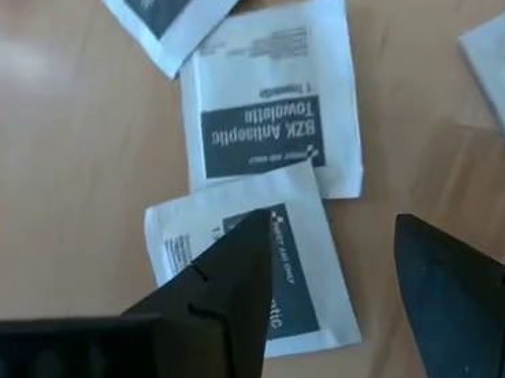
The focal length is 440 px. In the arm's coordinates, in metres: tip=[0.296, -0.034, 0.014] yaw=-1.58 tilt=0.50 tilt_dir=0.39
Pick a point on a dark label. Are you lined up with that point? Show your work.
Dark label: at (289, 280)
Where the gripper would land: (345, 228)
Offset right in the picture ≈ -0.016 m
Offset up in the picture ≈ -0.015 m
Picture right, in the arm's axes = (cos(yaw), sin(yaw)) = (cos(-1.58), sin(-1.58)) = (-0.009, -1.000)
Picture up, in the arm's axes = (-sin(yaw), cos(yaw)) = (1.000, -0.009)
Move = offset right * picture right + offset up * picture up = -0.016 * (-0.009, -1.000) + (-0.015) * (1.000, -0.009) = (-0.015, 0.016) m
New position = tip + move = (0.296, -0.034) + (-0.015, 0.016) = (0.281, -0.018) m
Distance to move = sqrt((-0.015)^2 + 0.016^2) = 0.022 m
Lined up (within 0.02 m)? 0.022 >= 0.02, so no
